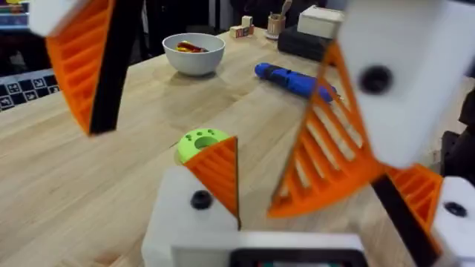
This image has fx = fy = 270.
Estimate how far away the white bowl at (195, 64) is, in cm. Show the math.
Physical span ≈ 13.2 cm
Edges: (165, 54), (223, 54)
Span in the image = 223 − 165 = 58 px
Distance = focal length × physical span ÷ span in the image = 270 × 13.2 ÷ 58 = 61.4 cm
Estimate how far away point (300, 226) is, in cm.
33.8
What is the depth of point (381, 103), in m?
0.116
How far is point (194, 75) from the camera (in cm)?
65.3
